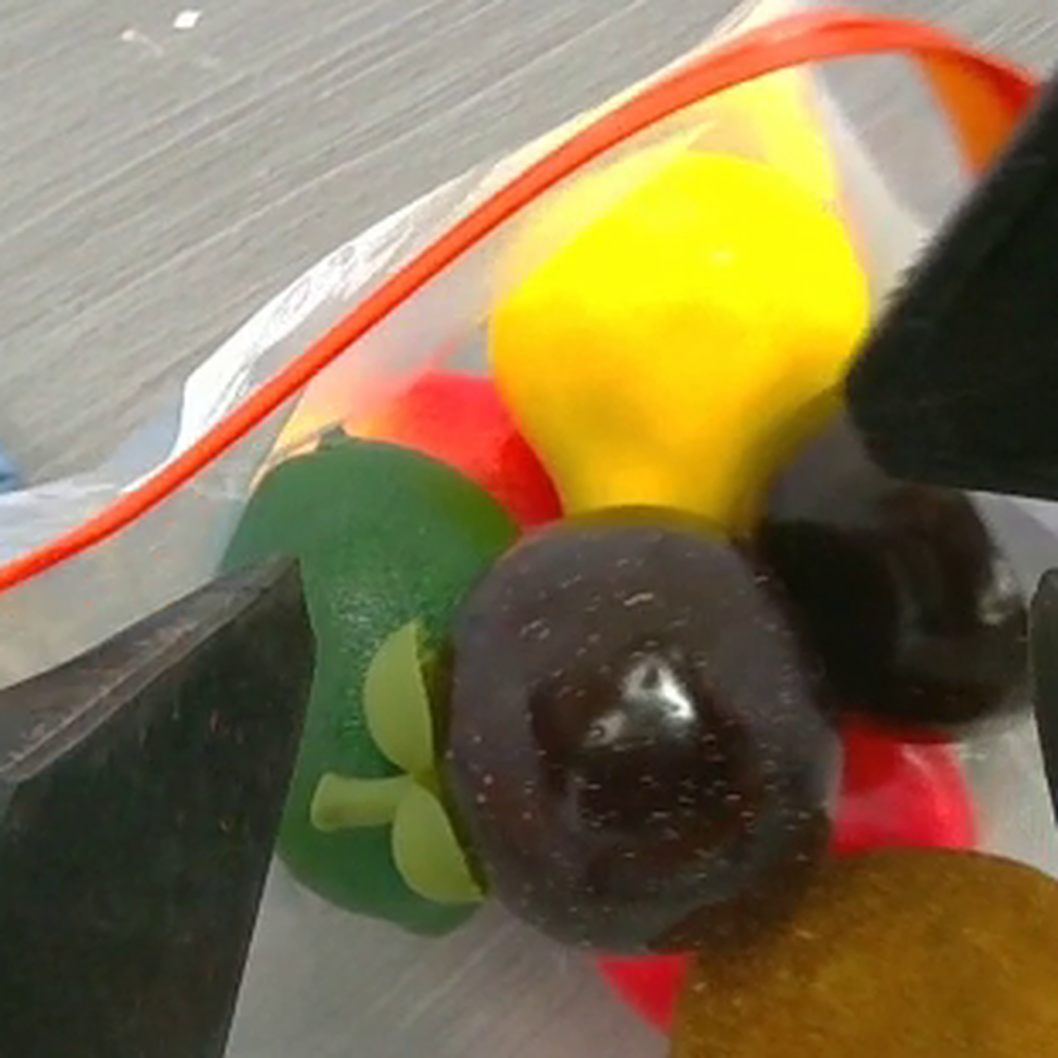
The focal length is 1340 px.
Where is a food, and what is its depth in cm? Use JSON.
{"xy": [643, 735], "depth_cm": 16.7}
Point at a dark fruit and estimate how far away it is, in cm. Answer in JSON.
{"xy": [909, 605], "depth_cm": 18.5}
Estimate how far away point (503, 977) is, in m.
0.286
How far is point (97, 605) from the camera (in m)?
0.330
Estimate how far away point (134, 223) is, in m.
0.403
